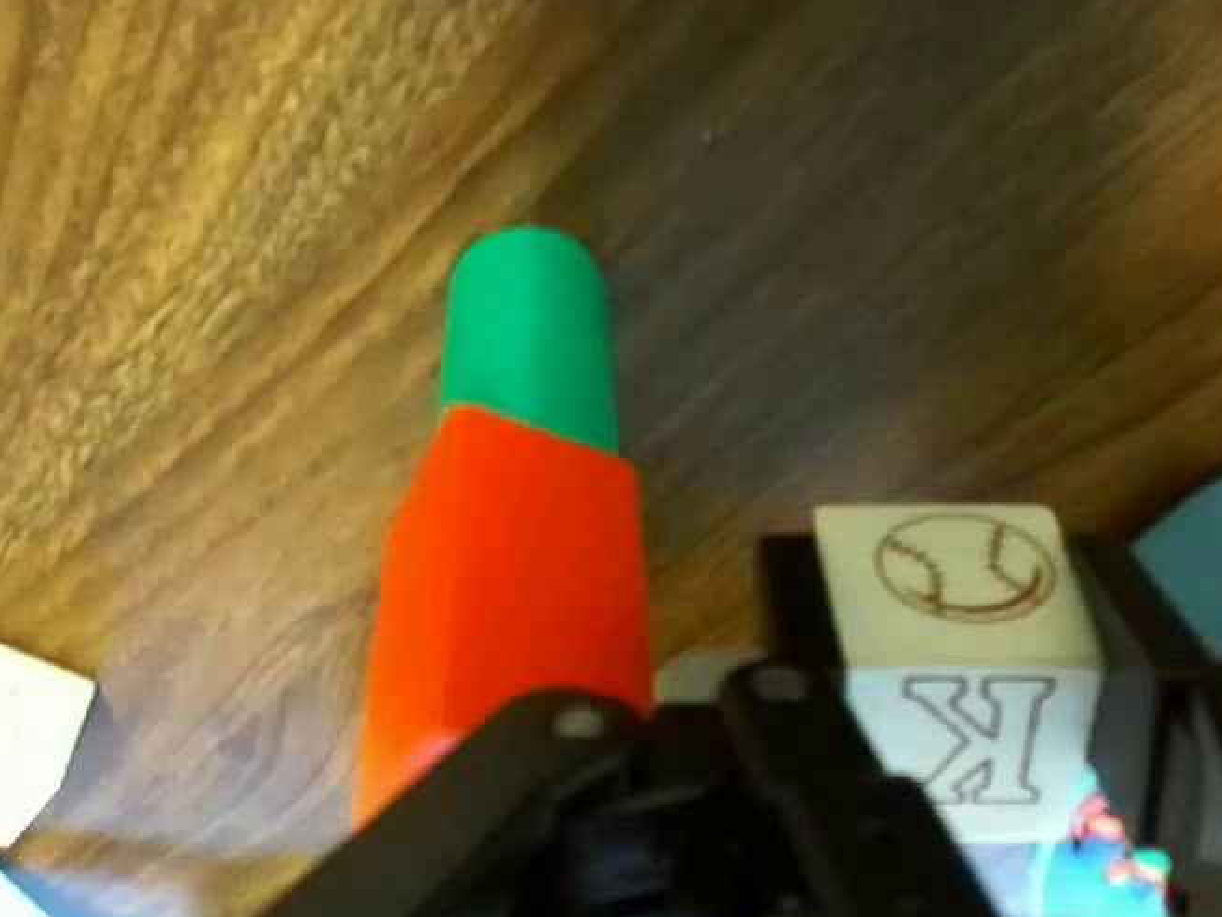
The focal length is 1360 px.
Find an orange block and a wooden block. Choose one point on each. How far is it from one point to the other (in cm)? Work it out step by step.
Orange block: at (508, 614), depth: about 16.3 cm
Wooden block: at (964, 624), depth: about 15.0 cm
Gap across the image: about 5.2 cm
Depth gap = 16.3 - 15.0 = 1.3 cm
Distance = sqrt(gap across the image^2 + depth gap^2) = sqrt(5.2^2 + 1.3^2) = 5.4 cm
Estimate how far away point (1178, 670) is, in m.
0.132
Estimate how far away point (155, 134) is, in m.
0.226
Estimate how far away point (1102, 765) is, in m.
0.149
